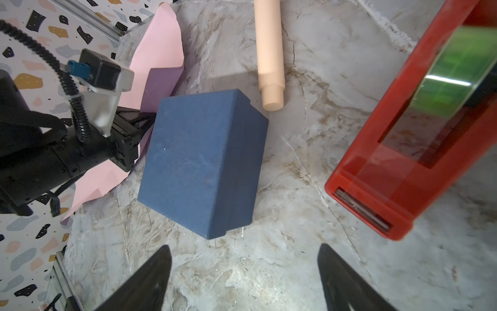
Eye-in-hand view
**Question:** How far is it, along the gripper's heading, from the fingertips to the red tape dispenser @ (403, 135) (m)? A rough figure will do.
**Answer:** 0.03

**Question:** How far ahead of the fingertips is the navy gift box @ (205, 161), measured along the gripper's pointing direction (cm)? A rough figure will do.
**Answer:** 8

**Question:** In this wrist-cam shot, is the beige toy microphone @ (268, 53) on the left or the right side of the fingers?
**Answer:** right

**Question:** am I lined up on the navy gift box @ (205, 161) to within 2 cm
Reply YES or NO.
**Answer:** NO.

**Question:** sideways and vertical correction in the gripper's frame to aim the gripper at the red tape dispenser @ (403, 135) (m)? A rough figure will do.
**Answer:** right: 0.09; up: 0.05

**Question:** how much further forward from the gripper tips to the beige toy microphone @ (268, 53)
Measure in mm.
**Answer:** 171

